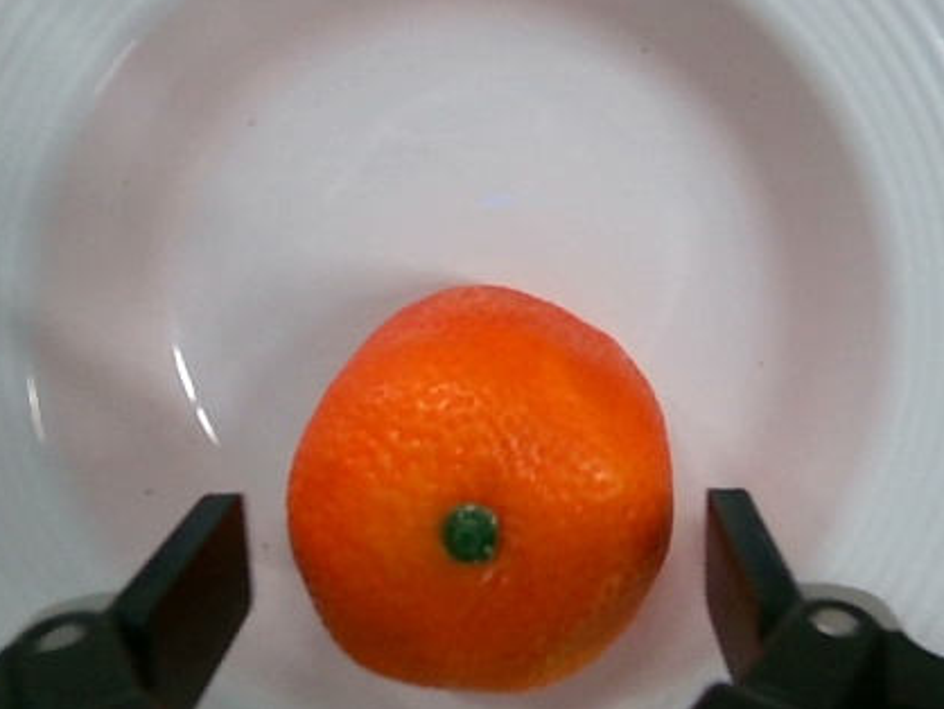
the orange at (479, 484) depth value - 13.2 cm
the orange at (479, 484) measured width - 6.2 cm
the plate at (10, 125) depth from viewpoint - 15.4 cm
